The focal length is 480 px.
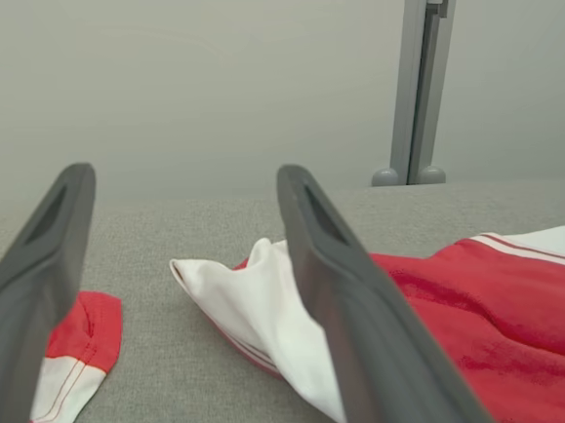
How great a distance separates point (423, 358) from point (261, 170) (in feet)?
2.260

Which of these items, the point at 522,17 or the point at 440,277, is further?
the point at 522,17

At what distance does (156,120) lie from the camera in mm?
689

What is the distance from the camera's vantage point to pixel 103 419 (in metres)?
0.244

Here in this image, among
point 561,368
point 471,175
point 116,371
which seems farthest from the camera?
point 471,175

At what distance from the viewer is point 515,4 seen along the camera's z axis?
2.213 ft

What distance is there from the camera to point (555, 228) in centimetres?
38.9

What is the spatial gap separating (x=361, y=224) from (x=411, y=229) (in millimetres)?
37

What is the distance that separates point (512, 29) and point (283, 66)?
320mm

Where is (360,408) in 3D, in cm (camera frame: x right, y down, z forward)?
(1.0, 2.7, 7.2)

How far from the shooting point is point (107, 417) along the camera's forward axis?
0.245 metres

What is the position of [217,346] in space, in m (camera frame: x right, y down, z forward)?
(-0.038, 0.078, 0.287)

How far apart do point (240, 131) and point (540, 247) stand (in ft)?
1.463

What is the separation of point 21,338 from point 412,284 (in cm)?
22.6

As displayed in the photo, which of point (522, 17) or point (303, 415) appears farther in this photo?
point (522, 17)

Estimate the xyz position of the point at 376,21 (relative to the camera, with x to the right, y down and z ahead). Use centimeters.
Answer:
(13.0, -26.2, 66.1)

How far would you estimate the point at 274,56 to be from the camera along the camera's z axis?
0.665 metres

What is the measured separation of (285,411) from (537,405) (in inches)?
4.31

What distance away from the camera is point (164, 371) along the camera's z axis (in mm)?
270

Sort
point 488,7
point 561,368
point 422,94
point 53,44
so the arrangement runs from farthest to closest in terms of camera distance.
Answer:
point 422,94
point 488,7
point 53,44
point 561,368

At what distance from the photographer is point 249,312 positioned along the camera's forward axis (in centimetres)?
24.4

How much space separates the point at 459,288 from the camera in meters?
0.255
